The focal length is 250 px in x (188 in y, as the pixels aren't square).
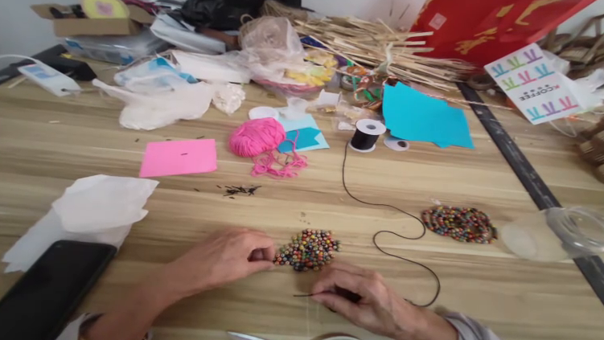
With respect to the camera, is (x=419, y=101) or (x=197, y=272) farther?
(x=419, y=101)

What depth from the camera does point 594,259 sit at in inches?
15.00

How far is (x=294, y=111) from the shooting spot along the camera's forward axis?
1.891ft

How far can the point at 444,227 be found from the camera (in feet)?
1.298

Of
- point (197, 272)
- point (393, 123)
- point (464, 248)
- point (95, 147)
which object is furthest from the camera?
point (393, 123)

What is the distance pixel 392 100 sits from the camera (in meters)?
0.622

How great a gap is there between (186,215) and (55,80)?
0.520m

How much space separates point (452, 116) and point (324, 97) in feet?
1.163

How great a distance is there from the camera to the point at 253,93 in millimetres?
642

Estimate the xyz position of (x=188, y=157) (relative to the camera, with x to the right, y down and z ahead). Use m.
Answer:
(-0.207, -0.030, 0.469)

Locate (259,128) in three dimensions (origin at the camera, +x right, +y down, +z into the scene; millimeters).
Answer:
(-75, -99, 450)

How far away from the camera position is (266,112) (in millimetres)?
566

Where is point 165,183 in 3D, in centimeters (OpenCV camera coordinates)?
(-22.5, 2.9, 42.4)

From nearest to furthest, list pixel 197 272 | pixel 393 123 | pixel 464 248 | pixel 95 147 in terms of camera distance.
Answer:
pixel 197 272, pixel 464 248, pixel 95 147, pixel 393 123

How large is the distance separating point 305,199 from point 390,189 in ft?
0.526

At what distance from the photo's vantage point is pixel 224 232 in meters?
0.298

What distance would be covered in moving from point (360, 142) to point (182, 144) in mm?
348

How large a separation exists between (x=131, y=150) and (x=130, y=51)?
0.363 meters

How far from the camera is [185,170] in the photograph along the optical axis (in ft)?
1.465

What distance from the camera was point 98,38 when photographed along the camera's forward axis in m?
0.633

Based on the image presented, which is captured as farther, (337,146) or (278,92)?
(278,92)

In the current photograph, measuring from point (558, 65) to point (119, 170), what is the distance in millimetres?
1205

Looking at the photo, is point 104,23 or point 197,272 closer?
point 197,272
